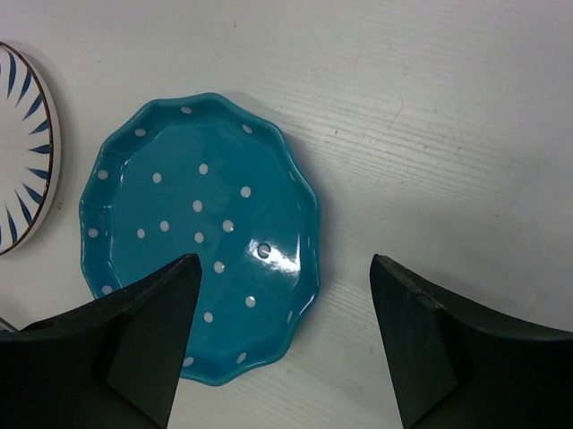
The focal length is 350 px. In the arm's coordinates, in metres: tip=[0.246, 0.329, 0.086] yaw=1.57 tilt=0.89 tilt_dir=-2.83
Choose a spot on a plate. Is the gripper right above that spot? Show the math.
Plate: at (200, 178)
Spot straight below the gripper: (331, 242)
Gap right in the image ≈ -0.091 m
Gap up in the image ≈ 0.044 m
Image right, in the arm's axes = (cos(yaw), sin(yaw)) = (cos(1.57), sin(1.57)) = (0.001, 1.000)
Image up, in the arm's axes = (-sin(yaw), cos(yaw)) = (-1.000, 0.001)
Move = gap right · image right + gap up · image up = -0.091 · (0.001, 1.000) + 0.044 · (-1.000, 0.001) = (-0.044, -0.091) m
Goal = tip + move = (0.246, 0.329) + (-0.044, -0.091) = (0.202, 0.238) m
Distance to move = √((-0.044)² + (-0.091)²) = 0.101 m
Lined up (within 0.02 m)? 0.101 ≥ 0.02, so no
